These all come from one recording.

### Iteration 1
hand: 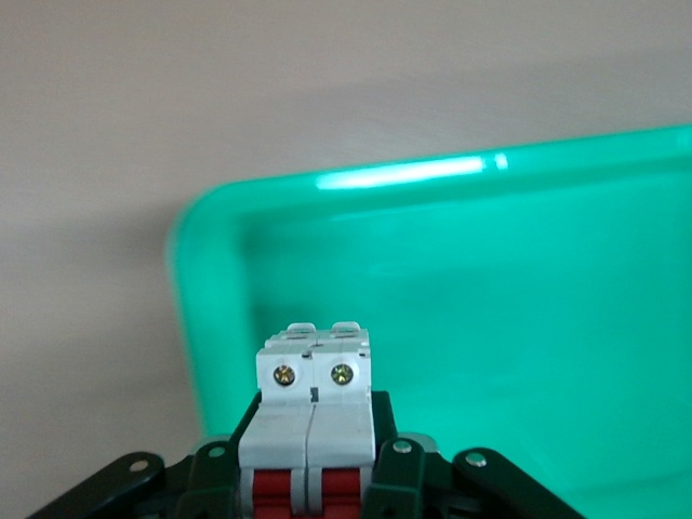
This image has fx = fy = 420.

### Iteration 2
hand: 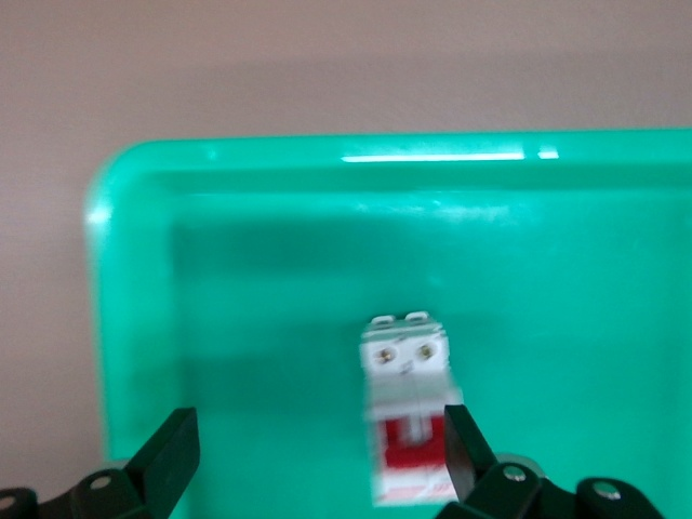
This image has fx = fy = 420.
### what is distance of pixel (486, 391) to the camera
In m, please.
0.223 m.

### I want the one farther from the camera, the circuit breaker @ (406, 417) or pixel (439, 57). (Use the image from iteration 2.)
Pixel (439, 57).

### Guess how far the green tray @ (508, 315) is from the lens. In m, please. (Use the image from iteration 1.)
0.241 m.

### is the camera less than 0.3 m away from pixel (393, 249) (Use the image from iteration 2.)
Yep.

